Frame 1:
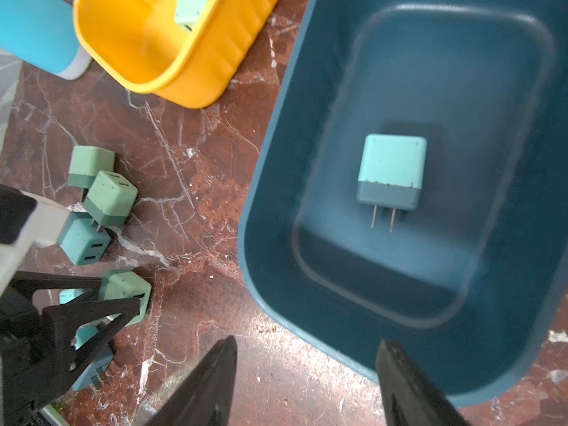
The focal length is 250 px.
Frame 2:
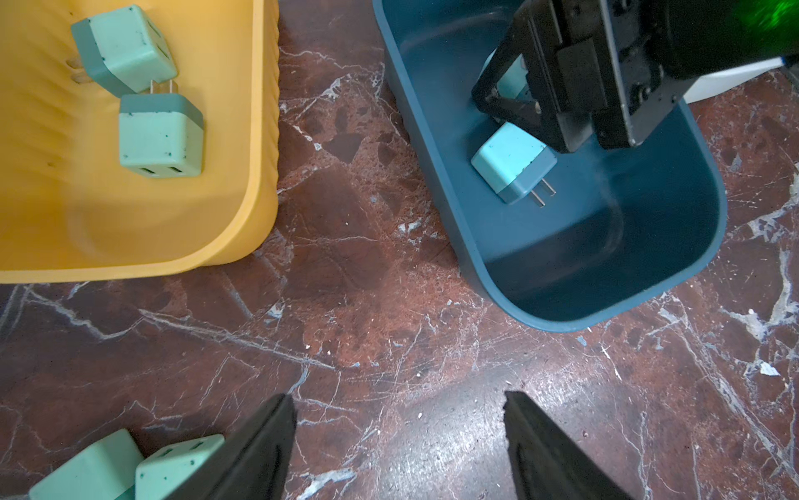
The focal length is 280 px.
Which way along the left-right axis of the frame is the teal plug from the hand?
left

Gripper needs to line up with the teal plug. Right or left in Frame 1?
right

